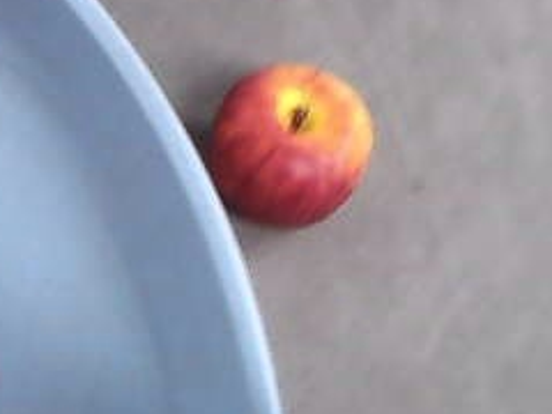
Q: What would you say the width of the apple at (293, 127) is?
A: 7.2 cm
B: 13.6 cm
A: A
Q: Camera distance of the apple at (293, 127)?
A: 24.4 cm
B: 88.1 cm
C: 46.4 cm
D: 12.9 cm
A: C
